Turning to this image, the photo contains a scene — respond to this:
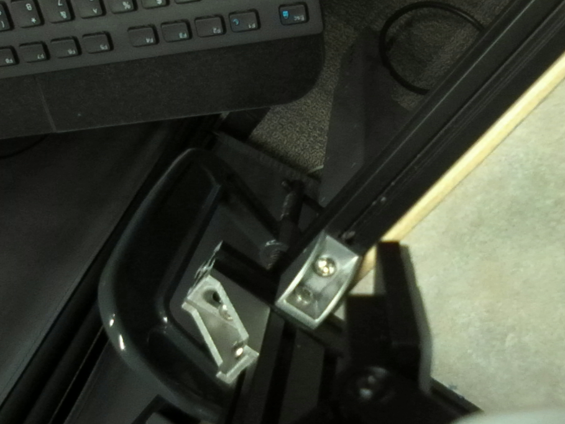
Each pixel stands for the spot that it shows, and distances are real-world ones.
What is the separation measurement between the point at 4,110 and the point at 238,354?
0.29 m

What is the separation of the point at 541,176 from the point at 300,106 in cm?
96.1

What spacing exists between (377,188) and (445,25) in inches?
34.68

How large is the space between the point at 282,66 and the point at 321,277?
0.587 feet

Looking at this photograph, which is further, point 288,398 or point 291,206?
point 291,206

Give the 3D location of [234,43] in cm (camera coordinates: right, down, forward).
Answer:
(-2.7, -9.6, 38.7)

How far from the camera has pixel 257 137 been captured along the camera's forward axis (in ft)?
3.98

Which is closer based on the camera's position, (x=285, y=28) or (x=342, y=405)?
(x=342, y=405)

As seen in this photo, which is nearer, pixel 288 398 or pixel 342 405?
pixel 342 405

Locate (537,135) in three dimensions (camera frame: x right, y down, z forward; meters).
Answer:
(0.088, -0.026, 0.227)

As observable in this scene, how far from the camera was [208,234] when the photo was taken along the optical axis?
0.35m

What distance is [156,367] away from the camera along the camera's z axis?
27.0cm

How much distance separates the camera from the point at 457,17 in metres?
1.05

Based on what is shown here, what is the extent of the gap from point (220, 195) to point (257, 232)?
3.1 centimetres

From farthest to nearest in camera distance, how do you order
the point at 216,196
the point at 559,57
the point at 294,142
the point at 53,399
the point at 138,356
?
the point at 294,142 → the point at 53,399 → the point at 216,196 → the point at 138,356 → the point at 559,57

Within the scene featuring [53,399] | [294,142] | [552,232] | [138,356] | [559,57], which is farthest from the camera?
[294,142]

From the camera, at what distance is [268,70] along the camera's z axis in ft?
1.32

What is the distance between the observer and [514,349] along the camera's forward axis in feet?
0.90

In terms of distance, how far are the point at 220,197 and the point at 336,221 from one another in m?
0.14

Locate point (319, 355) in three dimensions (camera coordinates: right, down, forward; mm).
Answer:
(15, 55, 254)

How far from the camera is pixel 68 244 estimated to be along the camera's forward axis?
78.2 centimetres

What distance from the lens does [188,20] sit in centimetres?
38.5

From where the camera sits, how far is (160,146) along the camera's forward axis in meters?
1.03
